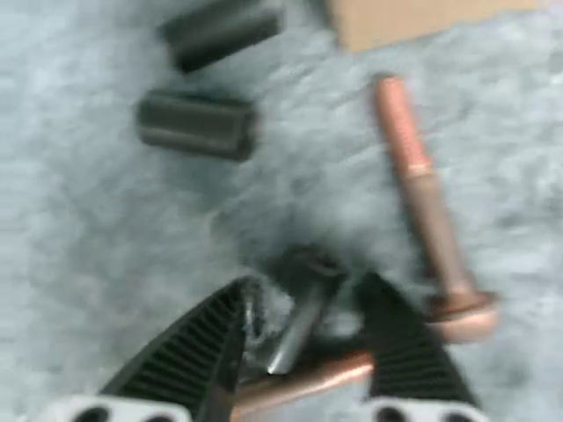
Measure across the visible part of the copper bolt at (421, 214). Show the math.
True span ≈ 6.7 cm
Edge pixels: (379, 116), (475, 338)
Span in pixels = √((475 - 379)² + (338 - 116)²) = 242 px
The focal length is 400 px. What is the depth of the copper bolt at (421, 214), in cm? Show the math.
Depth = focal length × true span / span in pixels = 400 × 6.7 / 242 = 11.1 cm
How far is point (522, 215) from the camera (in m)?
0.109
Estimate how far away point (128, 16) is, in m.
0.127
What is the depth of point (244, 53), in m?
0.121
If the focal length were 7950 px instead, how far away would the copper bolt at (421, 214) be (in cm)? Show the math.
Depth = focal length × true span / span in pixels = 7950 × 6.7 / 242 = 220.1 cm
